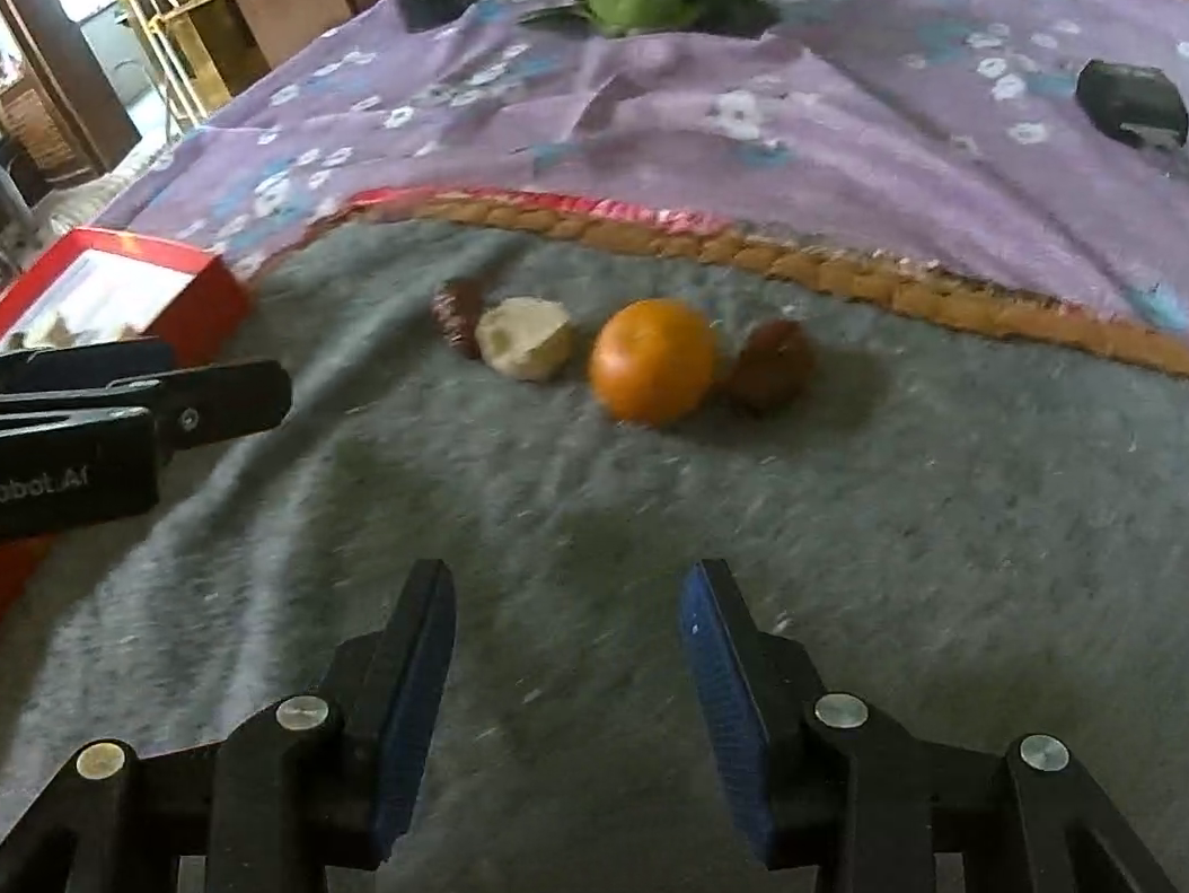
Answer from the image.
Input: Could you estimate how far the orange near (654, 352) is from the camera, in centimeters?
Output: 17.7 centimeters
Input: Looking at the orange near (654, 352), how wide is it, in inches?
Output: 1.3 inches
